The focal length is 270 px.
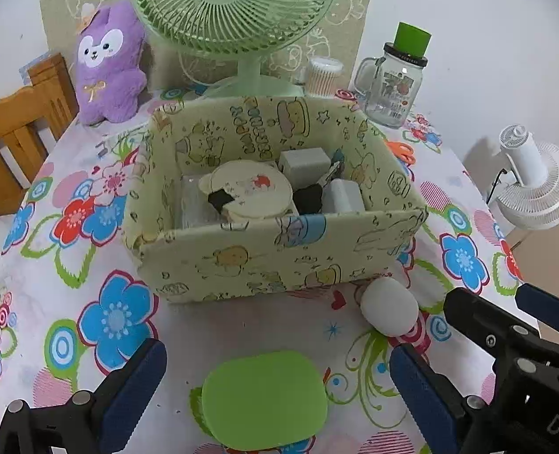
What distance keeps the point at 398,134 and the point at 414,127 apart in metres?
0.07

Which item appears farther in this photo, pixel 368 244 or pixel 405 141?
pixel 405 141

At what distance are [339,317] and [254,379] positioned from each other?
0.291 ft

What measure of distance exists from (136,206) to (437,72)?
64.2cm

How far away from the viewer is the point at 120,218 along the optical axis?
25.8cm

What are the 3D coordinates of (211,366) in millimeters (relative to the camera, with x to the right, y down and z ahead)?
(-52, 105, 183)

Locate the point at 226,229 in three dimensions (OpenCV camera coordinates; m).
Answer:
(-0.027, 0.001, 0.138)

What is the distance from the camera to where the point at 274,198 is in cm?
23.2

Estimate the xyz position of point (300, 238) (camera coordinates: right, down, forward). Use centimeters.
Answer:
(1.2, 0.7, 15.3)

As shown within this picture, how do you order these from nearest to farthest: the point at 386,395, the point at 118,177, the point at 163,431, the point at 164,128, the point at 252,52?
the point at 163,431, the point at 386,395, the point at 164,128, the point at 252,52, the point at 118,177

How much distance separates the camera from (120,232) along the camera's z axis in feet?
0.81

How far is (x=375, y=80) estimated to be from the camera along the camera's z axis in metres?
0.38

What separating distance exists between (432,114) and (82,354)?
30.92 inches

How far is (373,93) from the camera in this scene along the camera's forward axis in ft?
1.28

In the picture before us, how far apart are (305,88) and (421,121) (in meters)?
0.24

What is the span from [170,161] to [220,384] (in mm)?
199

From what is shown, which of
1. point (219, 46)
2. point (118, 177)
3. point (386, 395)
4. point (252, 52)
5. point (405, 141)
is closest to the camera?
point (386, 395)

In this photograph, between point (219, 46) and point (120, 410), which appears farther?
point (219, 46)

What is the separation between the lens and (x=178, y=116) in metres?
0.23

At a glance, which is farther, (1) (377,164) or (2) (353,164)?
(2) (353,164)

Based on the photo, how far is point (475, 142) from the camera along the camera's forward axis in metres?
0.62

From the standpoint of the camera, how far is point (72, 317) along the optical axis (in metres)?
0.19

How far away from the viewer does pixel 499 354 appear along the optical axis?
6.7cm
